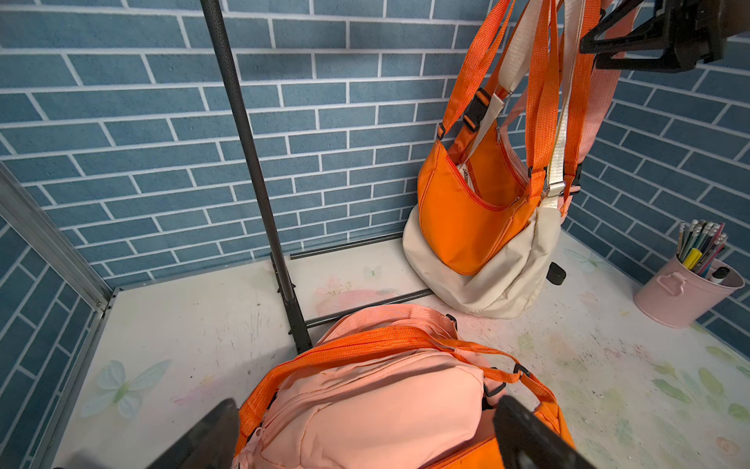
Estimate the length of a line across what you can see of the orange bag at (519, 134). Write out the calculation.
True span ≈ 23.8 cm
Opposite edges: (443, 117), (580, 148)
Span in the image = √((580 - 443)² + (148 - 117)²) = 140 px
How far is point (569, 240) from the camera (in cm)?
74.0
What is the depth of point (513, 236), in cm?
45.8
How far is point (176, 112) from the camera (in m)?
0.411
